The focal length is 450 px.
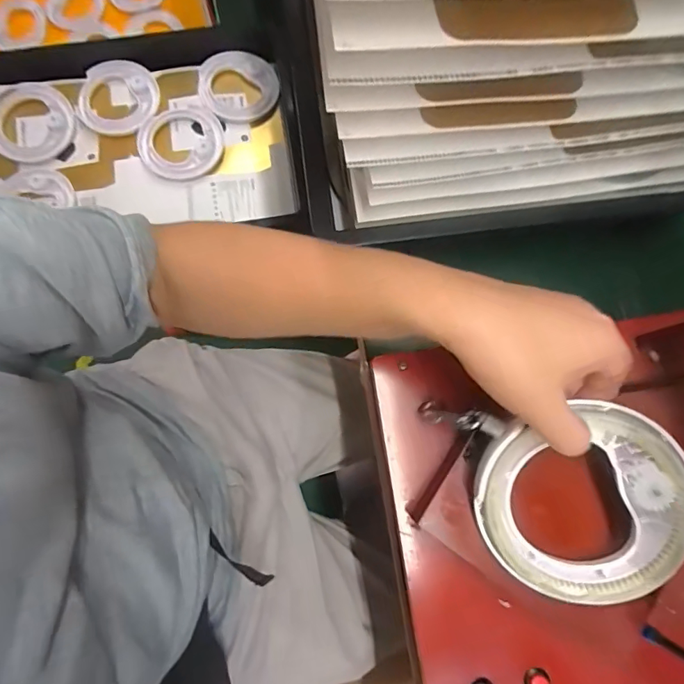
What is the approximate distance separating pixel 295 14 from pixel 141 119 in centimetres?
29.6

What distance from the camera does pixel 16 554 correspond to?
25.5cm

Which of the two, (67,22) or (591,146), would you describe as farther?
(67,22)

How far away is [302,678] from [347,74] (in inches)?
24.87

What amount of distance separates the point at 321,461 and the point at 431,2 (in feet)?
1.66

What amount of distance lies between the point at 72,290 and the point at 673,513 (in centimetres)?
39.3

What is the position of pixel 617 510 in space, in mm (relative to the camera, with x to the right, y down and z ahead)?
(202, 123, 332)

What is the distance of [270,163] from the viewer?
2.411 ft

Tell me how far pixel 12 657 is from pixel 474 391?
335mm

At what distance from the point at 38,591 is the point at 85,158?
67.6 centimetres

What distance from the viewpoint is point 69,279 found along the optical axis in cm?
25.6

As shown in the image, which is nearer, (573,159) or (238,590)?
(573,159)

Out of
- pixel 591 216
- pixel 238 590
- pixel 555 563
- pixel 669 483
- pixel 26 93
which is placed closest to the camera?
pixel 669 483

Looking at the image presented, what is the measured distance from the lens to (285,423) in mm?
568

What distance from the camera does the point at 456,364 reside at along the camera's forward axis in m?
0.36

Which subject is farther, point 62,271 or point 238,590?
point 238,590

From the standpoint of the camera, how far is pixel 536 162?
33.0cm

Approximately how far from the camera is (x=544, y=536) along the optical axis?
12.51 inches

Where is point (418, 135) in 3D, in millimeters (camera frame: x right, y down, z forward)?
(50, -135, 290)

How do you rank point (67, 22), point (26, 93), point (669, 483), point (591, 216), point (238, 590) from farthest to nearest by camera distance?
point (67, 22), point (26, 93), point (238, 590), point (591, 216), point (669, 483)

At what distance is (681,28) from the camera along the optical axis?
234 mm

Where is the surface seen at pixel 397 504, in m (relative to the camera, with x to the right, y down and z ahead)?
(0.043, 0.127, 0.353)

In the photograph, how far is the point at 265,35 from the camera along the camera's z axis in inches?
27.70
